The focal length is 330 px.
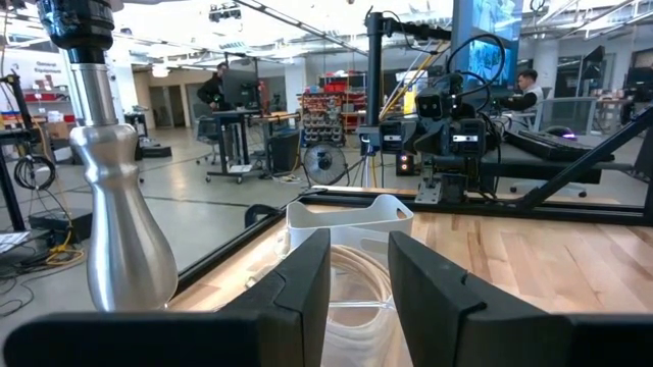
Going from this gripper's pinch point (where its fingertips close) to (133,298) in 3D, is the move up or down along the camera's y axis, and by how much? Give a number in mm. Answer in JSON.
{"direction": "down", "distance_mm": 58}

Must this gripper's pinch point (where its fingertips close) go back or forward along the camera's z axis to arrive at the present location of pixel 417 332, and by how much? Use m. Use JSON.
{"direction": "back", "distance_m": 0.030}

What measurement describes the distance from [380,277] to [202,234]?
267.8cm

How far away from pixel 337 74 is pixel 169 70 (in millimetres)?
2878

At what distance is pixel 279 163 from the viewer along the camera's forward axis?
15.188ft

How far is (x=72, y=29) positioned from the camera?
7.95 inches

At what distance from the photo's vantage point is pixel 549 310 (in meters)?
0.40

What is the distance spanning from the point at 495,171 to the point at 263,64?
501.5 cm

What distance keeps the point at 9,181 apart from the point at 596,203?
11.887 feet

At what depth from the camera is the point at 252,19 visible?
5.11 metres

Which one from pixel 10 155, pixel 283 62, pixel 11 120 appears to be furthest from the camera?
pixel 283 62

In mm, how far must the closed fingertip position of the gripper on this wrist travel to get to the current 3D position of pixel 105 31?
226

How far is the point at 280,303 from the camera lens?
2.41 inches

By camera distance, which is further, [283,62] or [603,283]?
[283,62]

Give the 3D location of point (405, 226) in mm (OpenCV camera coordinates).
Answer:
(114, 59, 496)

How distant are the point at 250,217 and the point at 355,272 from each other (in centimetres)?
37.8

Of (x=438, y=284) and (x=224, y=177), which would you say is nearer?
(x=438, y=284)

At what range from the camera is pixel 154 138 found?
5.89m

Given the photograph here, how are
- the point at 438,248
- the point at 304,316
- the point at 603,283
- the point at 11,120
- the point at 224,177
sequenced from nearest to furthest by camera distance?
the point at 304,316 → the point at 603,283 → the point at 438,248 → the point at 11,120 → the point at 224,177

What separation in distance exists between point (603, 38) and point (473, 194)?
547.8 cm

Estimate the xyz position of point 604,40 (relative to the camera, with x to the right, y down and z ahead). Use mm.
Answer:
(3810, -2039, 4532)

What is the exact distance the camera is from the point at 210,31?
16.909 feet

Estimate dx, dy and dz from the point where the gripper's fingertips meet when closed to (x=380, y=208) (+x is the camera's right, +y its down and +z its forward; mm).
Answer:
(86, 21, 520)

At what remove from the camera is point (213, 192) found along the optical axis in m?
3.99

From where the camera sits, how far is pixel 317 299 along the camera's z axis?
3.05 inches

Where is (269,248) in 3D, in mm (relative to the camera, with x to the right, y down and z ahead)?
(-108, 110, 596)

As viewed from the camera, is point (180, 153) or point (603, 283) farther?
point (180, 153)
